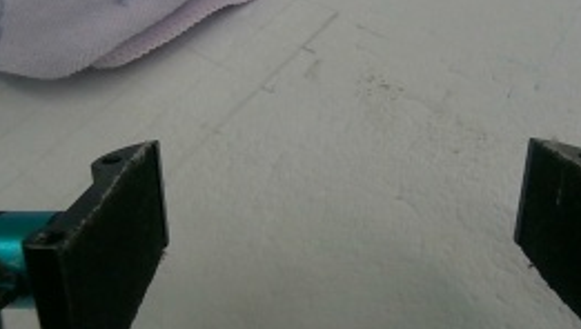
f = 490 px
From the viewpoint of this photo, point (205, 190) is 14.4 cm away.
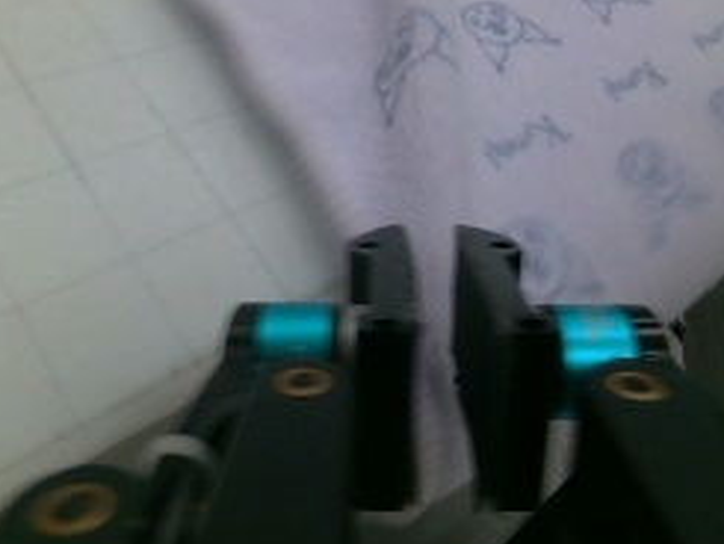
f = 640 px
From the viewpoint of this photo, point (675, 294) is 14.9 cm away.
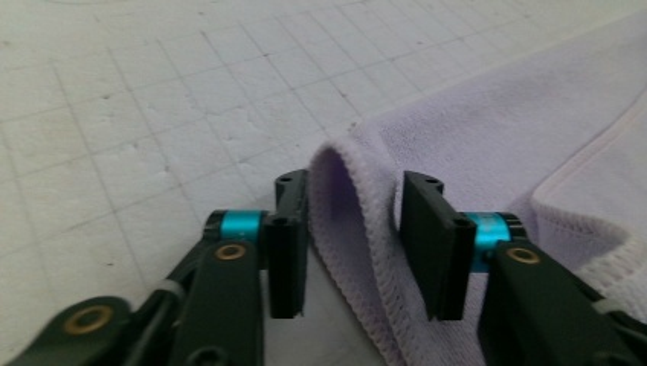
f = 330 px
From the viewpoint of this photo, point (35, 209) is 9.6 cm away.
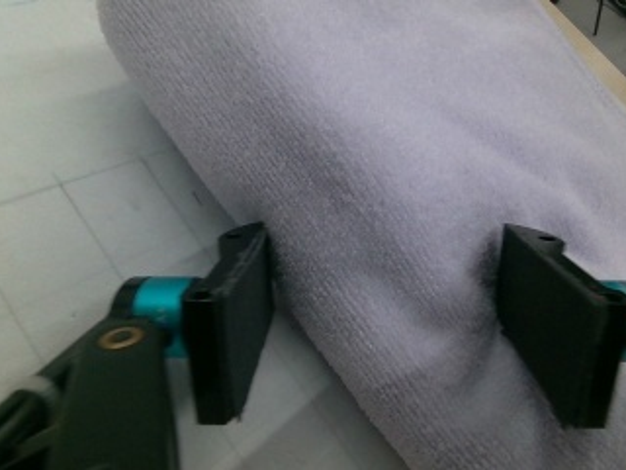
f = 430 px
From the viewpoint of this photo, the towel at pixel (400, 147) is 9.0 cm away.
